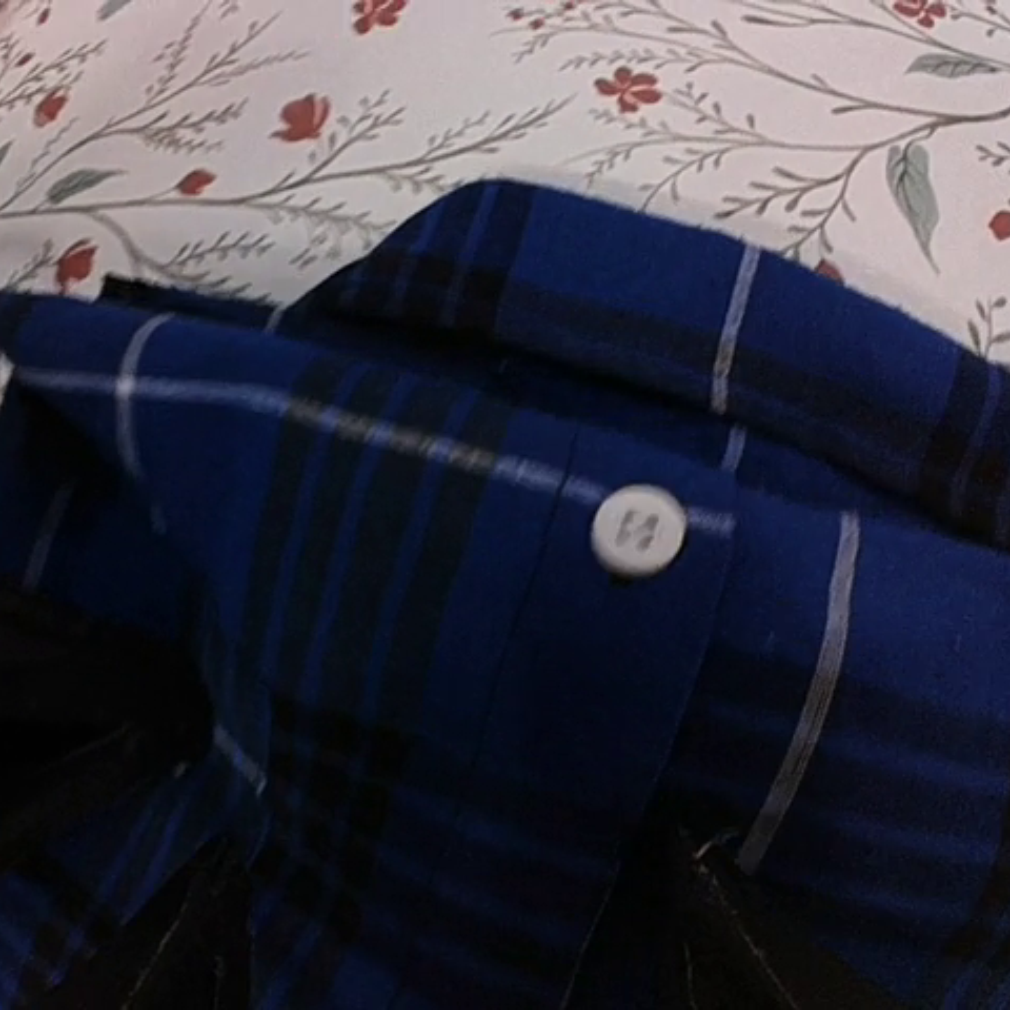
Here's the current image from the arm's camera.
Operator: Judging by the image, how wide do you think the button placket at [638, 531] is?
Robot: 1.3 cm
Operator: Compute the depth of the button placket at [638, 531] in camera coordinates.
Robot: 9.3 cm
